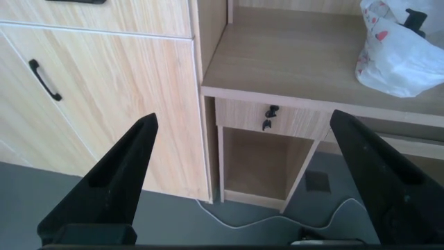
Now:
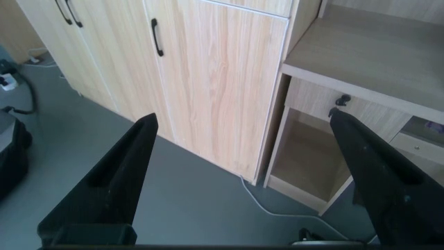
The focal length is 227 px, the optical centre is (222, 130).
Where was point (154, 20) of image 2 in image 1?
[33, 61]
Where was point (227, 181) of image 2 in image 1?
[182, 208]
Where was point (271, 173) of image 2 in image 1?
[225, 189]
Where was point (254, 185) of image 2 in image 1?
[211, 203]
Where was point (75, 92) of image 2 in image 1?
out of view
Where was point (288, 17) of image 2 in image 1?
[191, 38]
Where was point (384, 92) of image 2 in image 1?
[308, 97]
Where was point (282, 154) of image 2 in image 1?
[231, 163]
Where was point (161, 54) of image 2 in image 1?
[59, 98]
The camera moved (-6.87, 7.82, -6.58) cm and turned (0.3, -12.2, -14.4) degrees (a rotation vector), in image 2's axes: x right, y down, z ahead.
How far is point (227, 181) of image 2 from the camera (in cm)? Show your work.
In image 1: (182, 208)
Lens distortion: small
Without the rotation = (182, 208) rotated by (-0.3, 12.2, 14.4) degrees = (212, 201)
Shift in y = 201 − 181 = 20 px
Pixels from centre = 201 − 130 = 71 px
Depth = (focal length × move down − pixels from centre × move ahead) ÷ shift = (227 × 7.82 − 71 × (-6.58)) ÷ 20 = (1775.14 − (-467.18)) ÷ 20 = 2242.32 ÷ 20 = 112.1 cm
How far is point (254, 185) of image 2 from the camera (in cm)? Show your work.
In image 1: (211, 203)
Lens distortion: small
Without the rotation = (211, 203) rotated by (-0.3, 12.2, 14.4) degrees = (241, 206)
Shift in y = 206 − 185 = 21 px
Pixels from centre = 206 − 130 = 76 px
Depth = (focal length × move down − pixels from centre × move ahead) ÷ shift = (227 × 7.82 − 76 × (-6.58)) ÷ 21 = (1775.14 − (-500.08)) ÷ 21 = 2275.22 ÷ 21 = 108.3 cm
